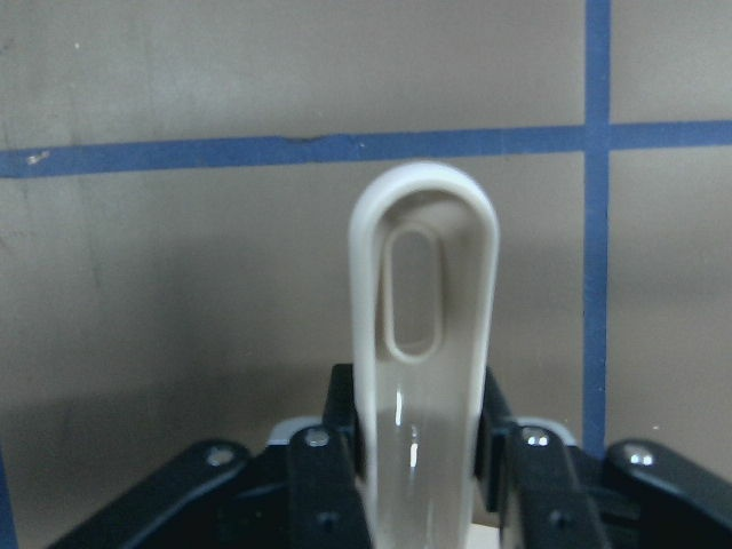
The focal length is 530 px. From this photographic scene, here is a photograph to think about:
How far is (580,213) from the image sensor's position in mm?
202

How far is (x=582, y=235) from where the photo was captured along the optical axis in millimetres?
203

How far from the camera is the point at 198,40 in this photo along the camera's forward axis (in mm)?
184

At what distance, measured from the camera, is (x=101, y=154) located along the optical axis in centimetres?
18.5

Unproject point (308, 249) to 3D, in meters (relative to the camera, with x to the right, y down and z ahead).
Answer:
(-0.023, -0.009, 0.194)

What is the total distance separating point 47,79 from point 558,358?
212 mm

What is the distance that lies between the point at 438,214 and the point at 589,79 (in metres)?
0.109

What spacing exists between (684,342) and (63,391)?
23.8 centimetres

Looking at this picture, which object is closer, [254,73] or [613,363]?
[254,73]

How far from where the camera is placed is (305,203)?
192mm

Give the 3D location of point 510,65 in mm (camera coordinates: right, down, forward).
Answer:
(51, -76, 194)

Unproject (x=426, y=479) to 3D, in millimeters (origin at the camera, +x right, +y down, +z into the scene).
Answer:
(16, 59, 152)

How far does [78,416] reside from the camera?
193 millimetres

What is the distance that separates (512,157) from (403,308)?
7.0 cm

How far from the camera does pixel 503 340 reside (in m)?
0.204

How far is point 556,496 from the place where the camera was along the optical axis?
0.087m

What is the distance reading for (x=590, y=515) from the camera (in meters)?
0.082

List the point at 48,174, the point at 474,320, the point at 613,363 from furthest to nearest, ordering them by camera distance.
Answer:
the point at 613,363
the point at 48,174
the point at 474,320

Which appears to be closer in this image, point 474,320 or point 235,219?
point 474,320

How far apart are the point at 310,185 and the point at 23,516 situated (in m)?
0.162

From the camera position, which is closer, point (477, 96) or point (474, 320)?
point (474, 320)

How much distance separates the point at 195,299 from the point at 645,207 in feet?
0.571

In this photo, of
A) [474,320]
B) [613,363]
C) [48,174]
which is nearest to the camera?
[474,320]
